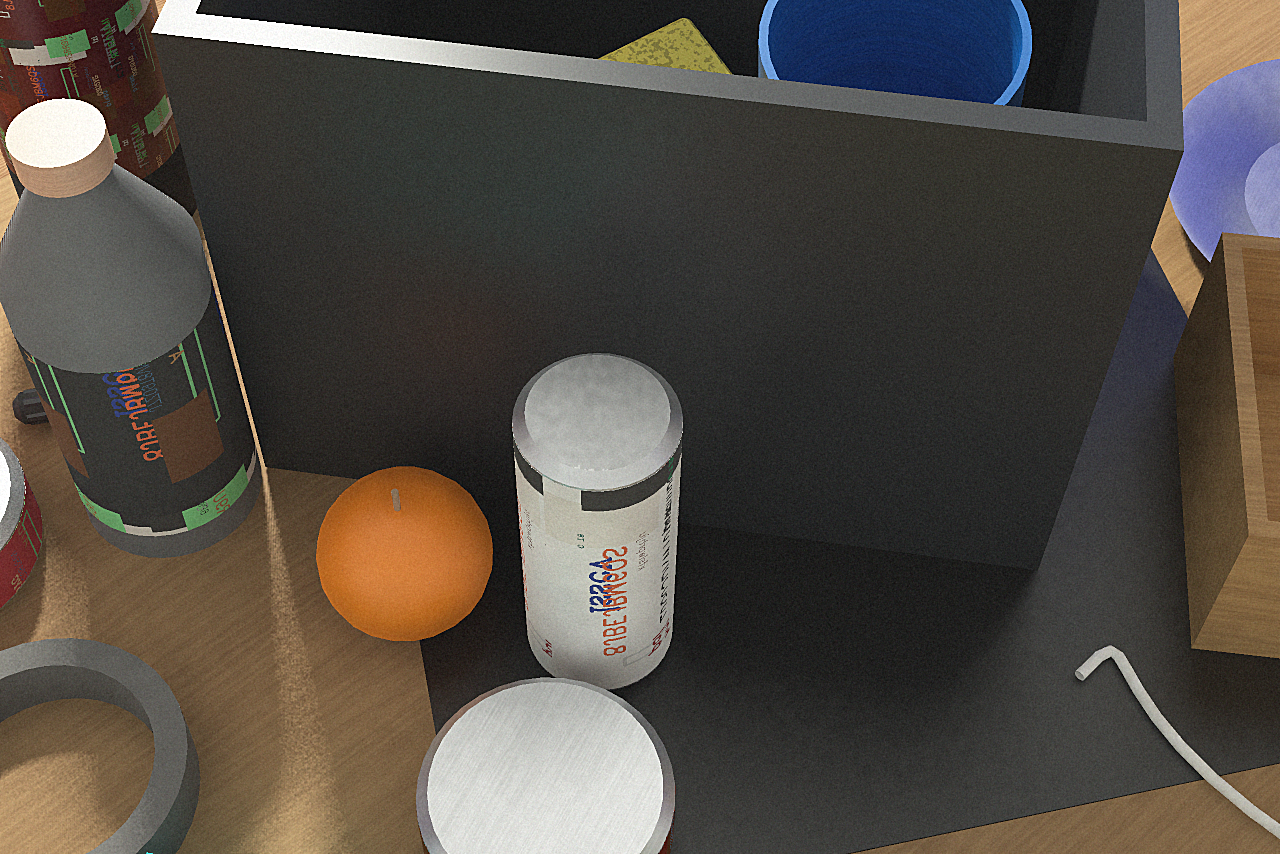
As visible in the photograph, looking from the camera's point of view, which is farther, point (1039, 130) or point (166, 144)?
point (166, 144)

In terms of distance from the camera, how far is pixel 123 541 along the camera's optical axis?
0.68 m

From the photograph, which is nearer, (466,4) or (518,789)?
(518,789)

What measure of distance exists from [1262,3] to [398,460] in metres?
0.49

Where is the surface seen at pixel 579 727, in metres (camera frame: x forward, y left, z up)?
(0.608, 0.020, -0.100)

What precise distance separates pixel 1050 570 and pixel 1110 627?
3.1 cm

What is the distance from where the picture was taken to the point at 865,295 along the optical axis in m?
0.58

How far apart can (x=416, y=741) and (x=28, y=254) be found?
0.696 ft

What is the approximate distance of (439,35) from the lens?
775 mm

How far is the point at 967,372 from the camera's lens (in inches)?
23.75

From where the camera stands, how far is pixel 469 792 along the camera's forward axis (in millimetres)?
593

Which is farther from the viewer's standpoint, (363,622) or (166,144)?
(166,144)

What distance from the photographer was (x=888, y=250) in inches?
22.15

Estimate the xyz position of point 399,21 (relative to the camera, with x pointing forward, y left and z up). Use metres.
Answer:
(0.772, 0.102, 0.172)

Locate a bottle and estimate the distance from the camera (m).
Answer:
(124, 340), 0.589 m

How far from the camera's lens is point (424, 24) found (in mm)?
771

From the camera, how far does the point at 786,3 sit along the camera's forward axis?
0.61 metres

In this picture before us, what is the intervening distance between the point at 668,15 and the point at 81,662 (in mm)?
343
